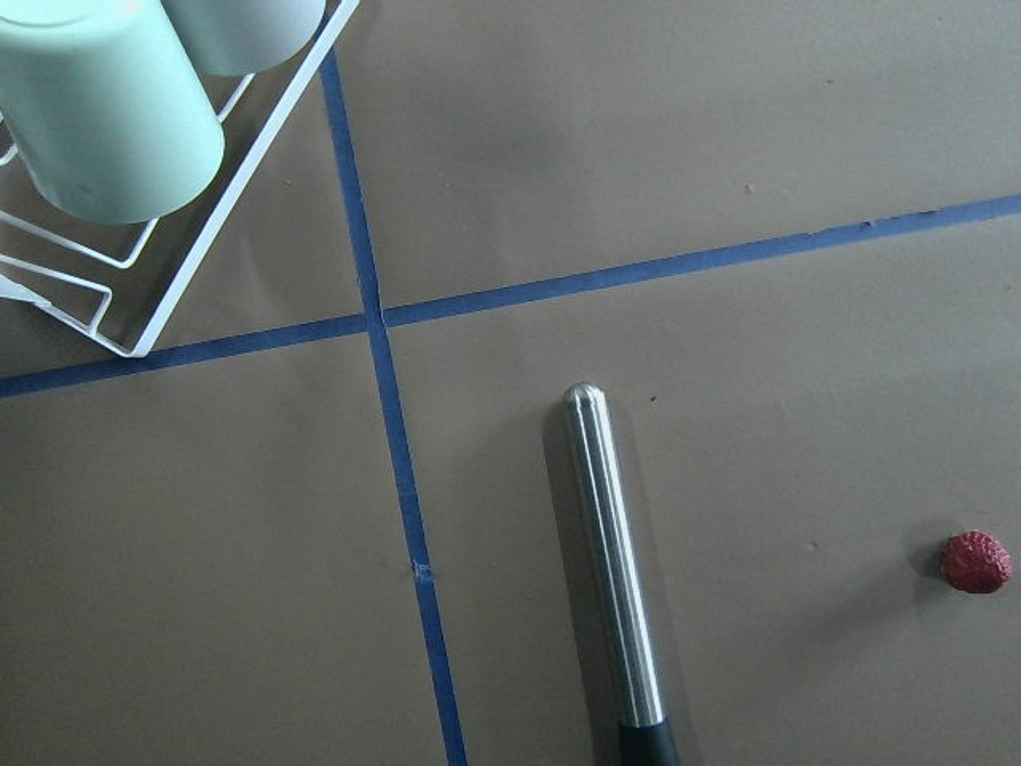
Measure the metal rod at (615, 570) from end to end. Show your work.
Actual size ≈ 17.5 cm
Edge pixels: (581, 383), (644, 726)
Size in the image = √((644 - 581)² + (726 - 383)²) = 349 px
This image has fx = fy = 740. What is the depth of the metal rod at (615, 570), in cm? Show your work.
Distance = focal length × actual size / size in the image = 740 × 17.5 / 349 = 37.1 cm
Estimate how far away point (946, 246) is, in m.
0.392
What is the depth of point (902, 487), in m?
0.392
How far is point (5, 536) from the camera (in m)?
0.382
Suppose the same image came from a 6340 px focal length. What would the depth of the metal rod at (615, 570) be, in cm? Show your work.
Distance = focal length × actual size / size in the image = 6340 × 17.5 / 349 = 317.9 cm
